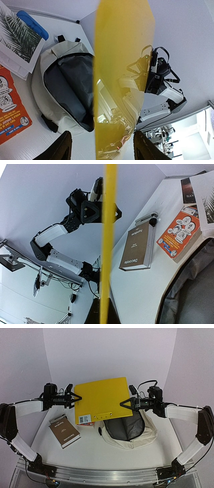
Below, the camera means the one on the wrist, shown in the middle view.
Query: Work out whether point [50, 300] or point [88, 221] is the more distant one.
Result: point [50, 300]
Query: What is the depth value of point [67, 173]?
Result: approximately 55.7 centimetres
Query: What's the z-distance of point [119, 241] from the camera?
Result: approximately 76.3 centimetres
Query: Point [134, 301] and point [91, 292]: which is further from the camera?
Result: point [91, 292]
Query: I'm wondering how far point [94, 203] is from point [88, 221].
Result: approximately 6.3 centimetres
Query: Estimate how far from the lens point [94, 203] is.
Result: approximately 33.1 centimetres
Query: If I drew a straight line from point [91, 292] to point [50, 300], how long would it be?
Result: approximately 108.9 centimetres
